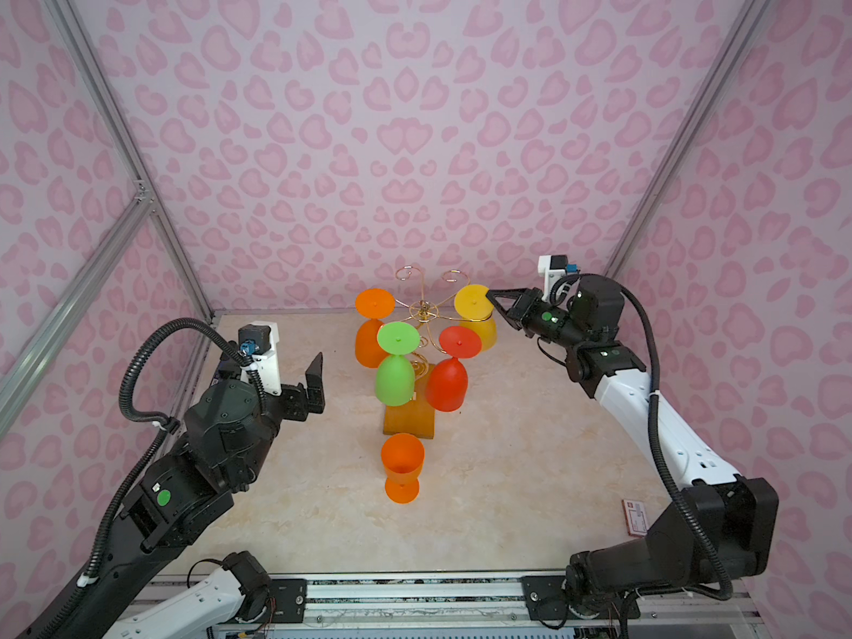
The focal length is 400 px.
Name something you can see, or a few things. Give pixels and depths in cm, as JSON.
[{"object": "wooden rack base", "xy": [414, 416], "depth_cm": 98.3}]
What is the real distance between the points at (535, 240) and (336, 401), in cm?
67.9
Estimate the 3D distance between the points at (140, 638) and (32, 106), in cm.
82.0
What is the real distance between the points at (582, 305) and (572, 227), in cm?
54.8
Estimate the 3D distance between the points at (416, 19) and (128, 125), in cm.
61.6
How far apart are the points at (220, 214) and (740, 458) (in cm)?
124.2
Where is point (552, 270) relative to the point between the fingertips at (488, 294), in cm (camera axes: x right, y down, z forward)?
9.4, -3.2, -6.4
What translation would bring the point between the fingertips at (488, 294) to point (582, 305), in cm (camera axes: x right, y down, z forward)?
9.8, 3.7, -16.0
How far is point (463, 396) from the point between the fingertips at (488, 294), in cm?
20.7
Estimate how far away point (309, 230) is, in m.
1.056
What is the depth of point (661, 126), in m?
0.865
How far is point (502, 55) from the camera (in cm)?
77.8
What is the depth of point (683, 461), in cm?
45.4
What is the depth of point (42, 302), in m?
0.682
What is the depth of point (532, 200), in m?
1.001
